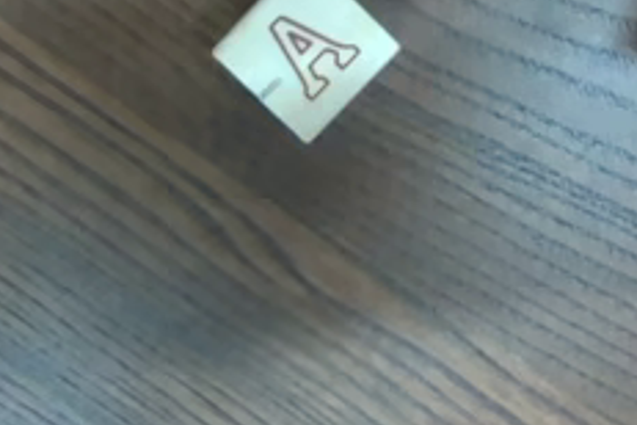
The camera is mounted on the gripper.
| width (the X-marked cube near <304, 51>) (metres) | 0.030 |
| lens-to-X-marked cube near <304, 51> distance (metres) | 0.194 |
